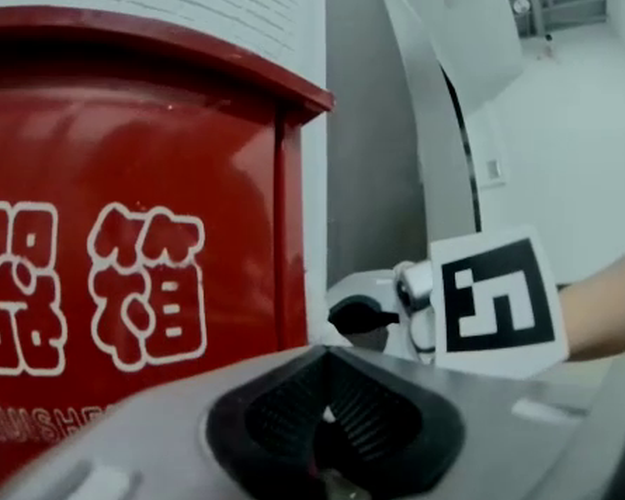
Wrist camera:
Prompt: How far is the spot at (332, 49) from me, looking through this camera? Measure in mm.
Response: 418 millimeters

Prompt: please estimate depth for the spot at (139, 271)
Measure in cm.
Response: 7 centimeters

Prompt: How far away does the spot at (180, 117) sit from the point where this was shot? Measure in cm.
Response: 8 centimeters

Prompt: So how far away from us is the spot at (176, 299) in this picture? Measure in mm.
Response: 84 millimeters

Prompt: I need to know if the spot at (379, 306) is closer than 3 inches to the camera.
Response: no

